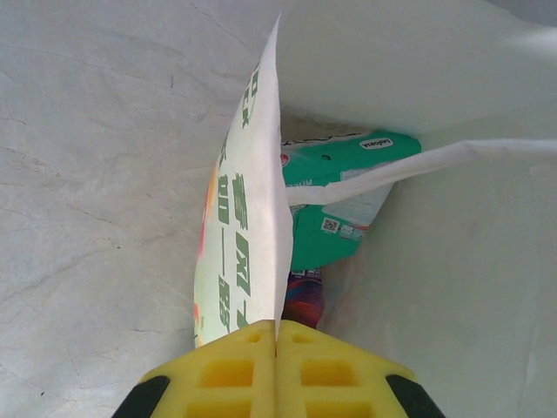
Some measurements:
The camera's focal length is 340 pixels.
How far is the spot at pixel (47, 101) from me, looking through this camera? I need it in metres.
0.29 m
How far is the spot at pixel (84, 330) from me, looking through this camera? I need it in metres.
0.30 m
How far is the spot at pixel (117, 237) from me, looking through this camera? I need it in metres.
0.31 m
How far is the spot at pixel (80, 365) from me, looking through this camera? I need it in metres.
0.30 m
How far is the spot at pixel (184, 342) from me, looking through this camera? I need it in metres.
0.32 m
How far is the spot at pixel (509, 401) from me, looking through this camera? I need it in metres.
0.15 m
Estimate how far from the lens the spot at pixel (191, 215) is. I need it in metres.
0.33 m
What is the Euclidean distance between the spot at pixel (509, 401) and the spot at pixel (47, 101)? I need it in metres.
0.38 m
